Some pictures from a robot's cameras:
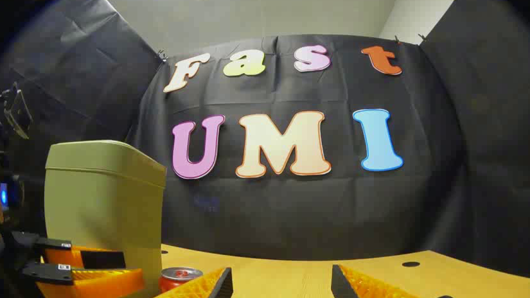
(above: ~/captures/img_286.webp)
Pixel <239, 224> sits 0.76 meters from the camera.
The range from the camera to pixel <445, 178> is 0.57 meters.
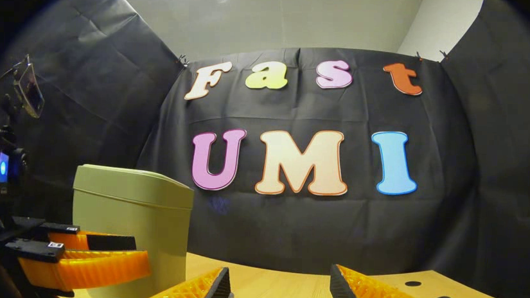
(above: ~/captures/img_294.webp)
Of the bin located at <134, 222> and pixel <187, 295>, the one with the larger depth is the bin located at <134, 222>.
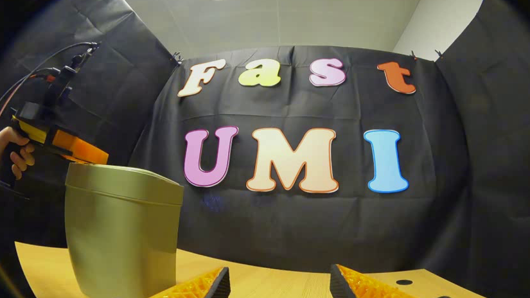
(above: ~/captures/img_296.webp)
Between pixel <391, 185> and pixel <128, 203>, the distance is 0.82 meters.
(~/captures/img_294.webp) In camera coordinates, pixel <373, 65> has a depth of 0.96 meters.
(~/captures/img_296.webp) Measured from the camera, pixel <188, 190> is 0.95 meters away.
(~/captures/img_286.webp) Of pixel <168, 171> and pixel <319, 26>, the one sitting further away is pixel <319, 26>.
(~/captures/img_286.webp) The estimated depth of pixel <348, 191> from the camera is 0.68 meters.
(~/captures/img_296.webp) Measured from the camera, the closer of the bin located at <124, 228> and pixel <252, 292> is the bin located at <124, 228>.
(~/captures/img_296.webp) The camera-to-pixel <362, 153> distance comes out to 0.76 meters.
